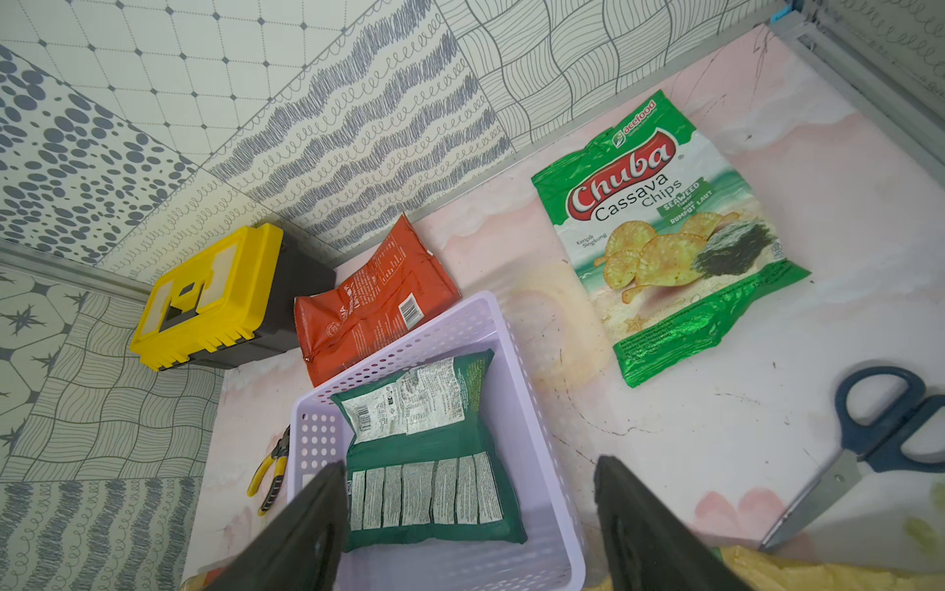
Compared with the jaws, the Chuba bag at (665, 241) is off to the right.
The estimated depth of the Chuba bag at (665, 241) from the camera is three hundred fifty-six millimetres.
